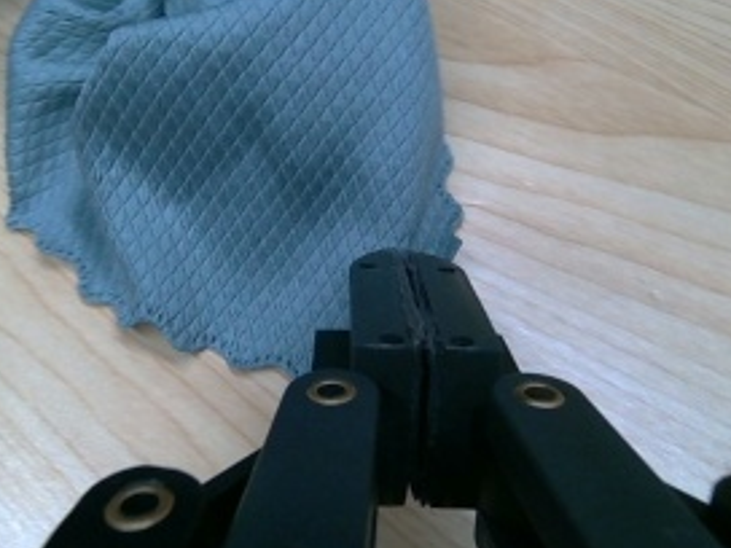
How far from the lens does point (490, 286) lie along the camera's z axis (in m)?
0.120

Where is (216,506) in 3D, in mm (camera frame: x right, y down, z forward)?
(-16, 24, 61)

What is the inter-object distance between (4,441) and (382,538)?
71mm

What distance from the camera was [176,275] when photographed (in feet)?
0.319

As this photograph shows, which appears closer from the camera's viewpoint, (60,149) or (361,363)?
(361,363)

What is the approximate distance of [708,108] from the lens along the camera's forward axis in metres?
0.143

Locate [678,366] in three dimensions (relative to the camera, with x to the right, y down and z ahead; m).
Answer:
(0.060, 0.018, 0.112)

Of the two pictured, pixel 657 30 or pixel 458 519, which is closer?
pixel 458 519

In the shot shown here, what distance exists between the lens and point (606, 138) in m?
0.138

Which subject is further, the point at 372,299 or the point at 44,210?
the point at 44,210

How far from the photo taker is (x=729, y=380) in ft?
0.365

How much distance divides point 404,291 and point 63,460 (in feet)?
0.227

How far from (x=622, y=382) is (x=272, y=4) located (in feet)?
0.300

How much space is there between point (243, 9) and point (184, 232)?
0.037m

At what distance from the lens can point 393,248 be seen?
105mm

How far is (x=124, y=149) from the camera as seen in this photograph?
0.095m

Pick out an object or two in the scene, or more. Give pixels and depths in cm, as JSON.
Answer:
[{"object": "cloth", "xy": [243, 132], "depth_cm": 9.5}]

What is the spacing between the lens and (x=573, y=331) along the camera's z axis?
116 millimetres
